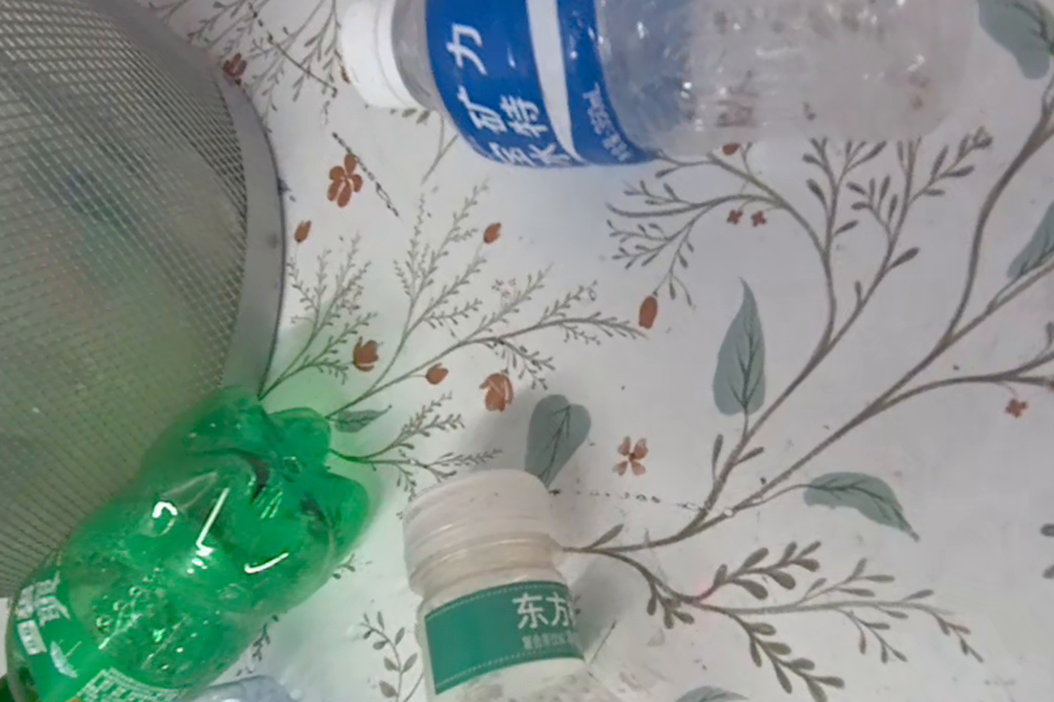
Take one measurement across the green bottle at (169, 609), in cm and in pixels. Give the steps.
Actual size ≈ 5.9 cm
Endpoints: (86, 519), (225, 671)
Size in the image = √((225 − 86)² + (671 − 519)²) = 206 px
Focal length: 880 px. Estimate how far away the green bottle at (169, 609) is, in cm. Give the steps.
Depth = focal length × actual size / size in the image = 880 × 5.9 / 206 = 25.2 cm
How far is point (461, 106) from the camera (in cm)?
22.1
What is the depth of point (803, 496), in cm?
21.8
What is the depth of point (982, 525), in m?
0.198
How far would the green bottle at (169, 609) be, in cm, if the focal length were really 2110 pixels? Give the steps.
Depth = focal length × actual size / size in the image = 2110 × 5.9 / 206 = 60.4 cm
